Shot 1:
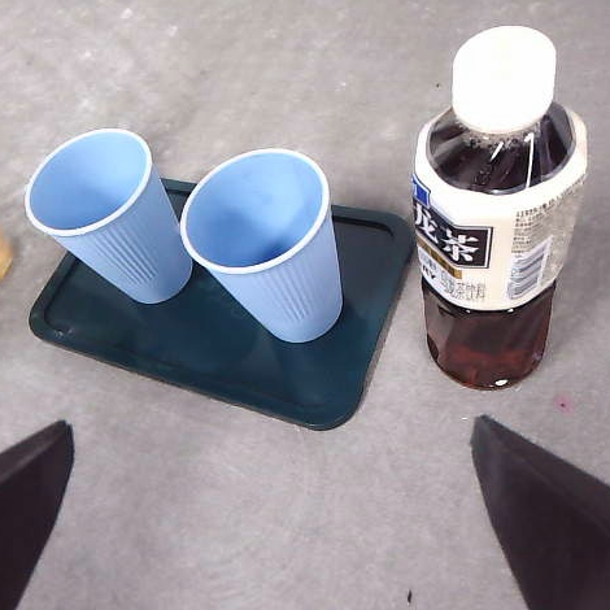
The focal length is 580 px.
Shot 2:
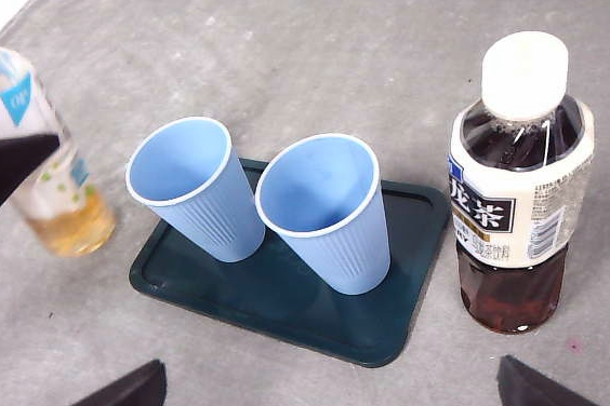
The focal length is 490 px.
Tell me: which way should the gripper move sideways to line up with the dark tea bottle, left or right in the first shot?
right

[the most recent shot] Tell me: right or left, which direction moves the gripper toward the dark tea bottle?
right

